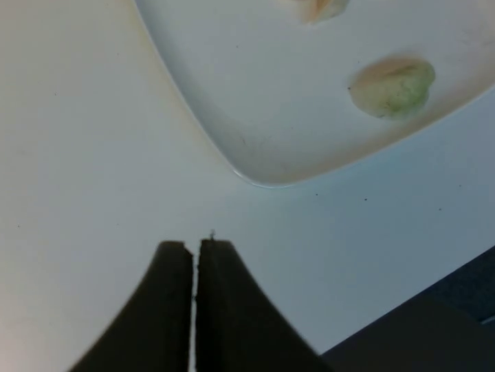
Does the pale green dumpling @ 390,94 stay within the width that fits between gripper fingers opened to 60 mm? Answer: yes
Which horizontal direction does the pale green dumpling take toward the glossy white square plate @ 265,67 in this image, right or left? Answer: left
